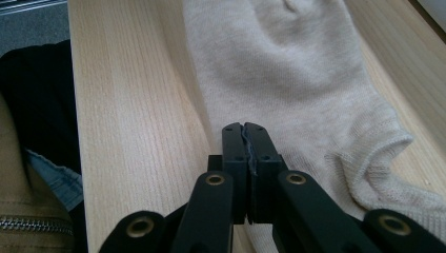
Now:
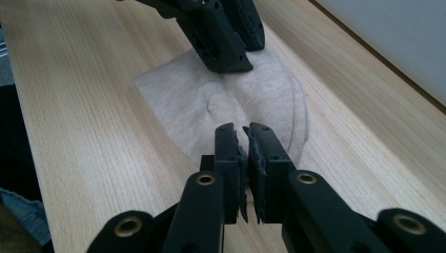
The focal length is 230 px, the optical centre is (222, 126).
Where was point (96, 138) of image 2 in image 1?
[156, 181]
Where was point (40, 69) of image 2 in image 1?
[102, 71]
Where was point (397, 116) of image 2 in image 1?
out of view
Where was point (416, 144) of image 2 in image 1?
out of view
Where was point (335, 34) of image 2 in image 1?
out of view
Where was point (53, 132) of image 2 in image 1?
[108, 159]
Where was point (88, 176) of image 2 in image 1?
hidden
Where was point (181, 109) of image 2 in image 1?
hidden
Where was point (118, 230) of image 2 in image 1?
on the gripper
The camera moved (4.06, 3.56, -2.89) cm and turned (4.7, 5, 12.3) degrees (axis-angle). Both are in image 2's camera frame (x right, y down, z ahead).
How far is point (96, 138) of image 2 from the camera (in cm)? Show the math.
In image 1: (156, 181)
Lens distortion: small
Without the rotation = (156, 181) rotated by (-4.7, -5, -12.3) degrees = (148, 219)
Disparity in y = 219 - 138 = 81 px
Pixels from centre = 219 - 126 = 93 px
Depth = (focal length * move down - pixels from centre * move ahead) / disparity = (230 * 3.56 - 93 * (-2.89)) / 81 = (818.8 - (-268.77)) / 81 = 1087.57 / 81 = 13.4 cm
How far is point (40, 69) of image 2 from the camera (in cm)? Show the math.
In image 1: (102, 71)
Lens distortion: small
Without the rotation = (102, 71) rotated by (-4.7, -5, -12.3) degrees = (69, 118)
Disparity in y = 118 - 69 = 49 px
Pixels from centre = 118 - 126 = -8 px
Depth = (focal length * move down - pixels from centre * move ahead) / disparity = (230 * 3.56 - (-8) * (-2.89)) / 49 = (818.8 - 23.12) / 49 = 795.68 / 49 = 16.2 cm
